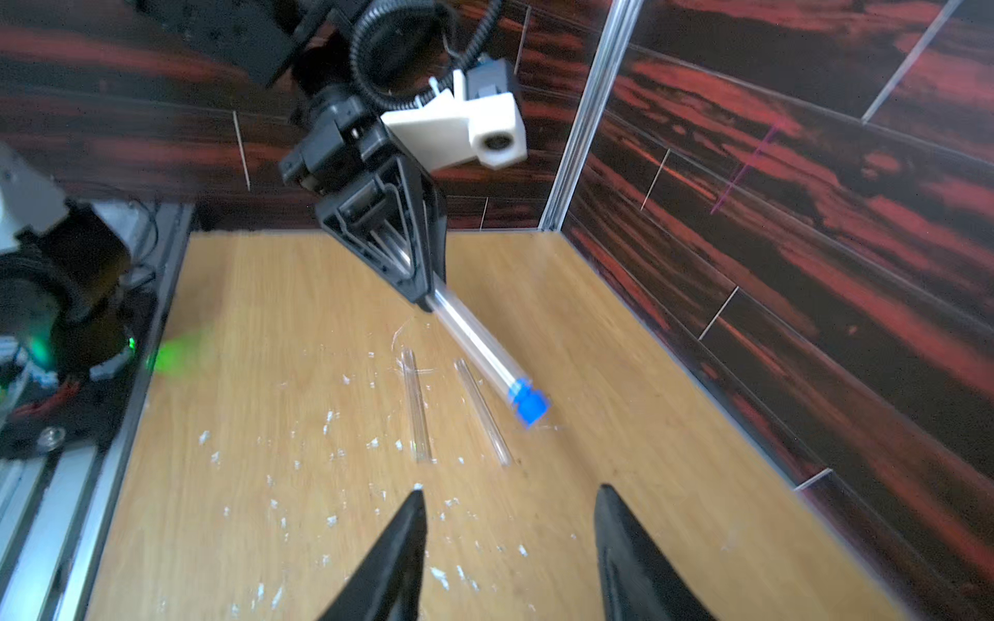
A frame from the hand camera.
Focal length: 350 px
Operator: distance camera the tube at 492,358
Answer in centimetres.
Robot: I'd say 19.2 centimetres.
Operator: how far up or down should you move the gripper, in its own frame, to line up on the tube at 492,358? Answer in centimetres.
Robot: It's 2.1 centimetres down in the gripper's frame.
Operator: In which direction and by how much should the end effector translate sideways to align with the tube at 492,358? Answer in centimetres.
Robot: Best guess: 0.8 centimetres to the left.
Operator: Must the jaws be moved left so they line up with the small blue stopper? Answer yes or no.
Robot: No.
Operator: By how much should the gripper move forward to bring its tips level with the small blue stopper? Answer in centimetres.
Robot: Estimated 8.0 centimetres.
